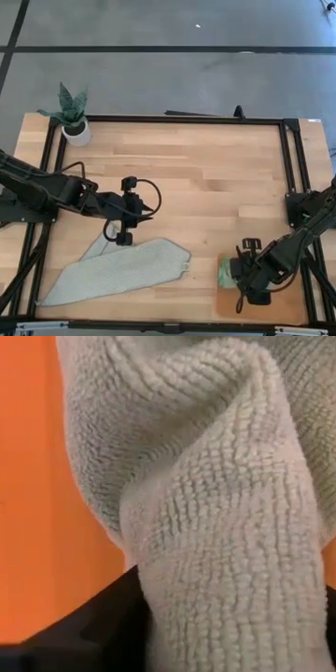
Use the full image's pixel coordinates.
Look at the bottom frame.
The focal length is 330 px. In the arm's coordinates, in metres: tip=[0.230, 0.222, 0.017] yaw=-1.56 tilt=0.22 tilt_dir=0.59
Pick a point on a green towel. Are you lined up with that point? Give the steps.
Green towel: pixel (234, 641)
Spot straight below the gripper: (219, 577)
Offset right in the image ≈ 0.004 m
Offset up in the image ≈ 0.006 m (measured parallel to the ground, though from here the point appears below the landing spot)
Image right, in the arm's axes = (cos(yaw), sin(yaw)) = (cos(-1.56), sin(-1.56)) = (0.011, -1.000)
Image up, in the arm's axes = (-sin(yaw), cos(yaw)) = (1.000, 0.011)
Move = offset right * image right + offset up * image up = 0.004 * (0.011, -1.000) + 0.006 * (1.000, 0.011) = (0.006, -0.004) m
Target = tip + move = (0.230, 0.222) + (0.006, -0.004) = (0.236, 0.218) m
Length of the move = sqrt(0.006^2 + (-0.004)^2) = 0.007 m
Lined up (within 0.02 m)? 0.007 < 0.02, so yes
